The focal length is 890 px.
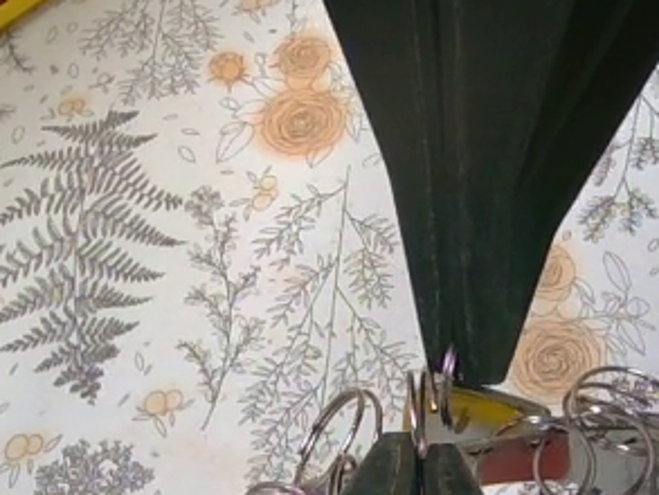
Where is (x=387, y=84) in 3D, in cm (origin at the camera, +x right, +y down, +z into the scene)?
(0.8, -2.2, 12.2)

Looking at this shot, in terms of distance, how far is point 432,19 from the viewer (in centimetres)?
11.4

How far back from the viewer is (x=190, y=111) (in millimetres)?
455

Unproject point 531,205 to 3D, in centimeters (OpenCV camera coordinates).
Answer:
(3.1, -0.6, 13.3)

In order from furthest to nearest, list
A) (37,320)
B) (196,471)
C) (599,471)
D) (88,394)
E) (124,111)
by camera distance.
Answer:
(124,111)
(37,320)
(88,394)
(196,471)
(599,471)

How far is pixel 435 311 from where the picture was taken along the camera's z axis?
139mm

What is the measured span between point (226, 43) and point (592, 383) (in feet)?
0.858

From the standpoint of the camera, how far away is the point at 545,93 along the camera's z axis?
0.368 ft

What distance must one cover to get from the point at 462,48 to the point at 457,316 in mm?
44

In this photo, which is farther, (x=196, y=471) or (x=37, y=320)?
(x=37, y=320)

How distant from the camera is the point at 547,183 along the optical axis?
5.34 inches

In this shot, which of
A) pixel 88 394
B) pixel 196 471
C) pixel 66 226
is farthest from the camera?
pixel 66 226

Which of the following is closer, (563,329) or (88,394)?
(563,329)

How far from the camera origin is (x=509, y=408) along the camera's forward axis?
15.1 cm

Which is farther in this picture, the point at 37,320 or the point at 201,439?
the point at 37,320

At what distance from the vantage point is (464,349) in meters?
0.141

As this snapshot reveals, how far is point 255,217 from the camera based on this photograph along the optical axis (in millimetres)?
412

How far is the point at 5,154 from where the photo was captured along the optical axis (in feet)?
1.514

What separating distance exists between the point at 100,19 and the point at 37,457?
0.246 meters

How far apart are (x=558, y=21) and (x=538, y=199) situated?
3.5 centimetres

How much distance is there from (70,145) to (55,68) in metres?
0.054

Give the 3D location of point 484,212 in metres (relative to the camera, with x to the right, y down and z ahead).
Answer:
(0.022, -0.005, 0.125)
